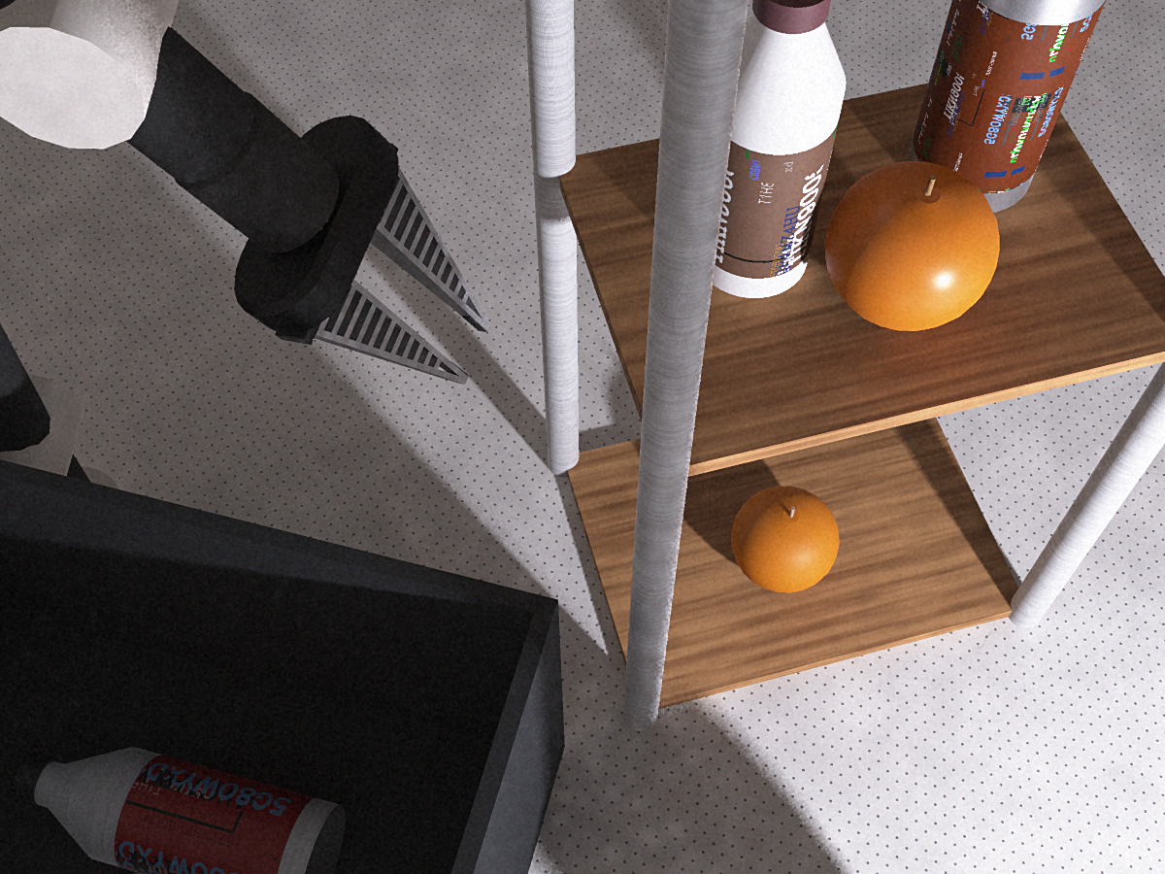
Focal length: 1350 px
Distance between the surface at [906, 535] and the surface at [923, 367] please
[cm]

31.2 cm

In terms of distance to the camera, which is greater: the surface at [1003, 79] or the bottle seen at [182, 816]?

the bottle seen at [182, 816]

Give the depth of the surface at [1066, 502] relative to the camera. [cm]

93.6 cm

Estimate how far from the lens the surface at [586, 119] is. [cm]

112.7 cm

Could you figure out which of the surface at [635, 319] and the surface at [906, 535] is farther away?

the surface at [906, 535]

